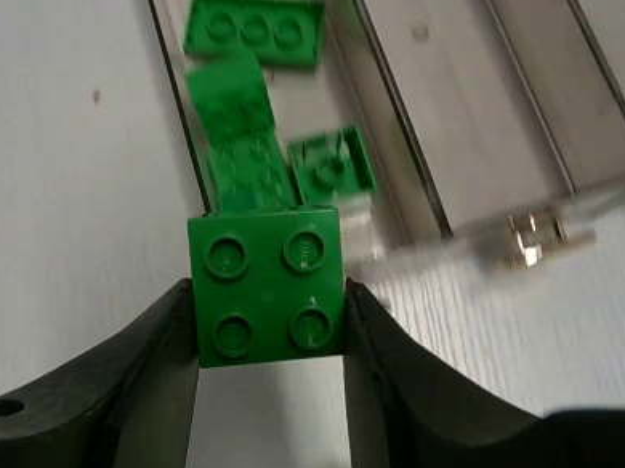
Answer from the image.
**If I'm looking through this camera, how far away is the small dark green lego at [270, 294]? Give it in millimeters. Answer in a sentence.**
I'd estimate 132 millimetres.

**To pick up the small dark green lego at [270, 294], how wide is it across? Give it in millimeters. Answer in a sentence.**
It's about 31 millimetres across.

